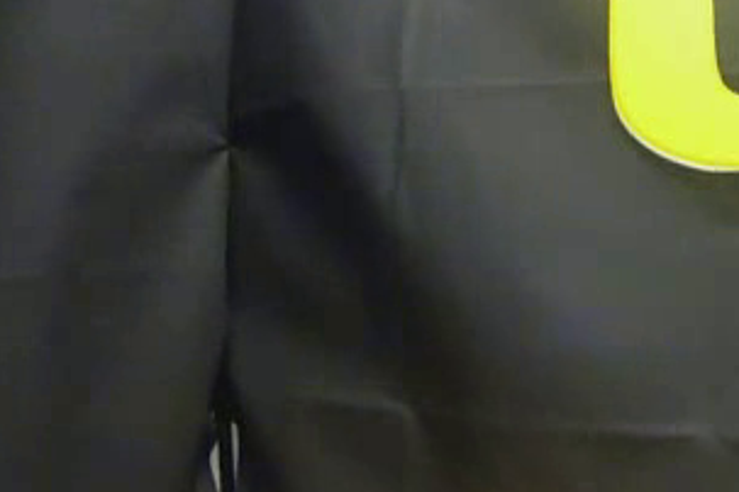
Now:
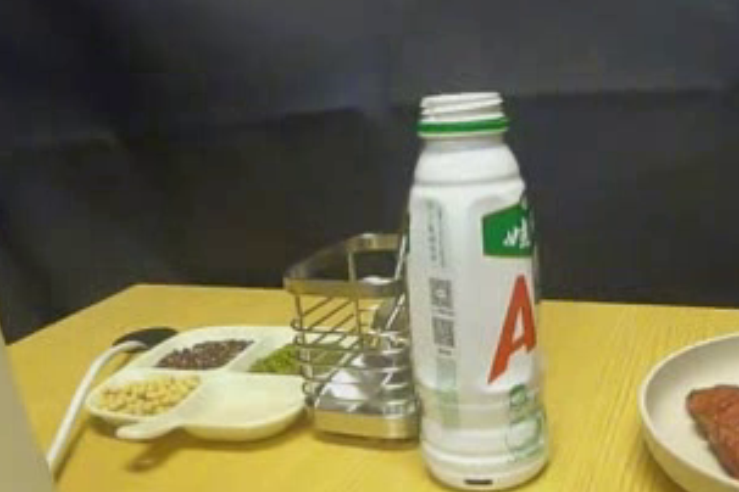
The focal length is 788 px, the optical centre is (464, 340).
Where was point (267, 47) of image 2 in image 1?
[603, 350]
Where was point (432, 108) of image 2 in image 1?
out of view
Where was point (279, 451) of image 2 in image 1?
out of view
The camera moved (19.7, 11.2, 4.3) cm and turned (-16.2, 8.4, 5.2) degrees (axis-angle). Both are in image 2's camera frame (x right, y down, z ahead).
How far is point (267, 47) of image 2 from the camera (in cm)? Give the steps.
In image 1: (603, 350)
Lens distortion: too large to triangulate
Depth: about 66.6 cm
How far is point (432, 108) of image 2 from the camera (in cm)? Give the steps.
In image 1: out of view, so can't triangulate
Depth: about 32.3 cm
